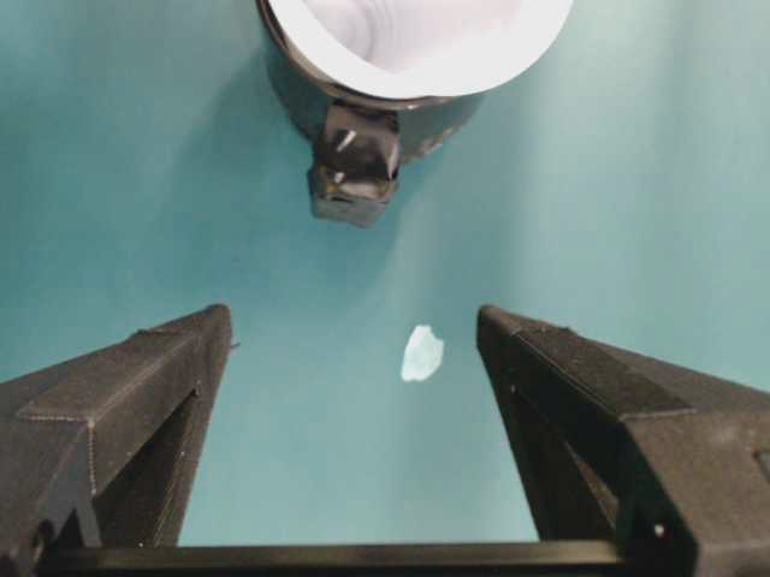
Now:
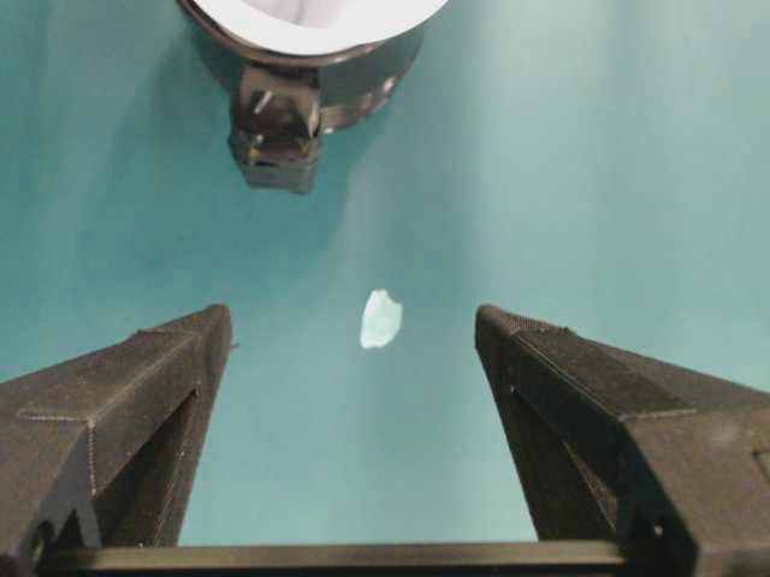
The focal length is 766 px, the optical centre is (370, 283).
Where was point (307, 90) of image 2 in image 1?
[388, 133]
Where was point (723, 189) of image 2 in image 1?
[759, 256]
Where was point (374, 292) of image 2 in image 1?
[418, 327]
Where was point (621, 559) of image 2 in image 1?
on the gripper
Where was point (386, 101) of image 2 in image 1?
[441, 146]
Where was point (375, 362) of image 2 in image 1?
[415, 393]
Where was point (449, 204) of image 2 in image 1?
[496, 248]
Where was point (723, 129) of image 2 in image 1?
[763, 198]
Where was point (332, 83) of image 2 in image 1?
[407, 126]
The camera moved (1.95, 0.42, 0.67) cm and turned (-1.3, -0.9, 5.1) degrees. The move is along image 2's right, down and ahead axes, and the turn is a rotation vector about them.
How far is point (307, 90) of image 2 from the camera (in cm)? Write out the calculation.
Same point in image 1: (388, 133)
Lens distortion: small
With the camera's turn undone = (388, 133) rotated by (1.3, 0.9, -5.1) degrees = (386, 113)
Shift in x = 386 - 307 = 79 px
Pixels from centre = 386 - 370 = 16 px
Depth = (focal length · move right - pixels from centre · move ahead) / shift = (766 · 1.95 - 16 · 0.67) / 79 = (1493.7 - 10.72) / 79 = 1482.98 / 79 = 18.8 cm
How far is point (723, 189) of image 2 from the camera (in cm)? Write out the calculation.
Same point in image 1: (759, 256)
Lens distortion: small
With the camera's turn undone = (759, 256) rotated by (1.3, 0.9, -5.1) degrees = (770, 203)
Shift in x = 770 - 723 = 47 px
Pixels from centre = 770 - 370 = 400 px
Depth = (focal length · move right - pixels from centre · move ahead) / shift = (766 · 1.95 - 400 · 0.67) / 47 = (1493.7 - 268) / 47 = 1225.7 / 47 = 26.1 cm
